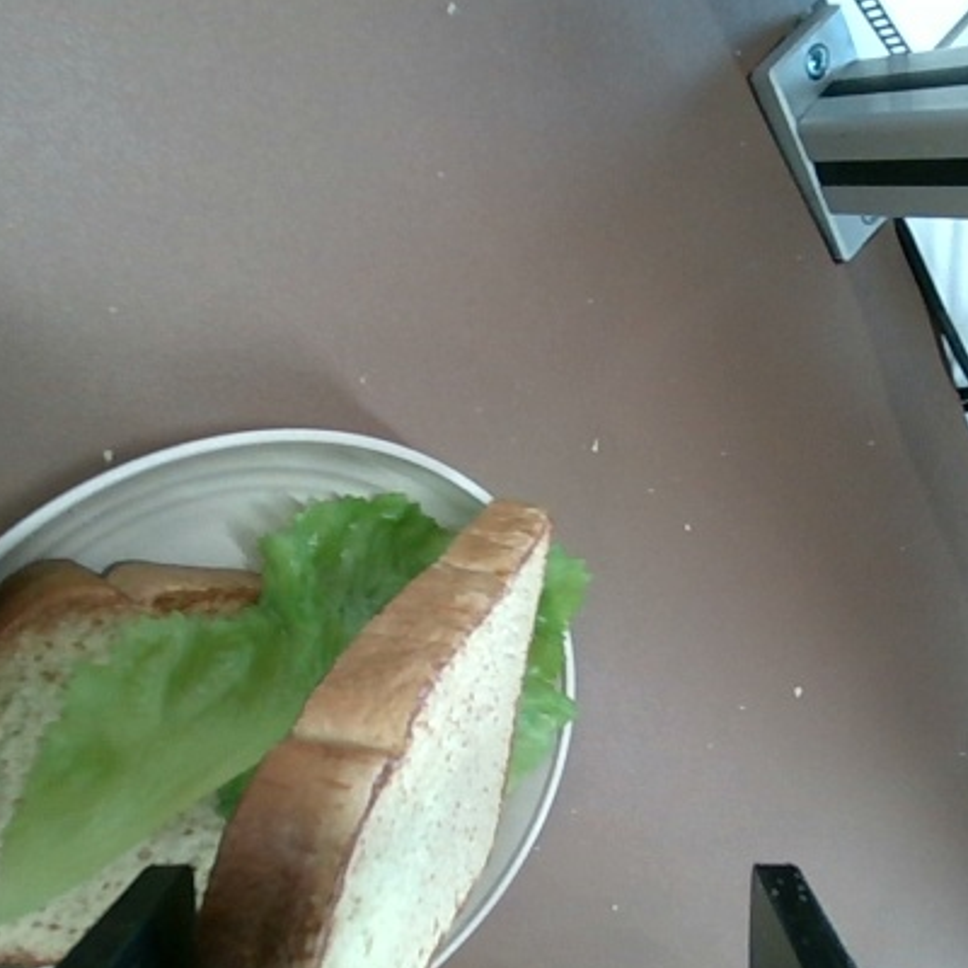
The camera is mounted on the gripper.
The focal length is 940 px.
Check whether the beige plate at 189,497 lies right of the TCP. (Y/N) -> N
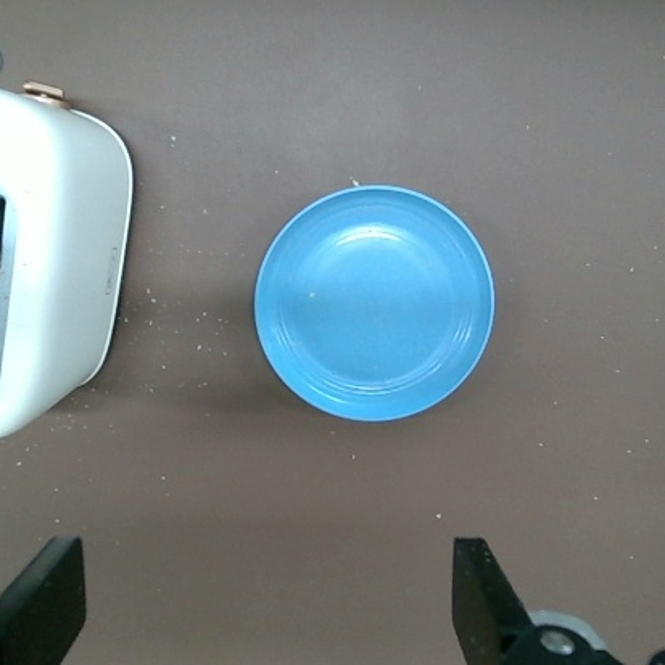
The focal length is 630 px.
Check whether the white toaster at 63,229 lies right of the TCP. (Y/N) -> N
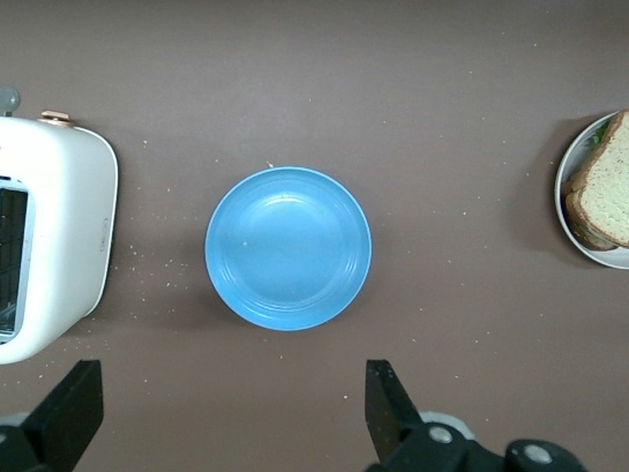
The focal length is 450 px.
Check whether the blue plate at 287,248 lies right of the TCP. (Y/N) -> Y
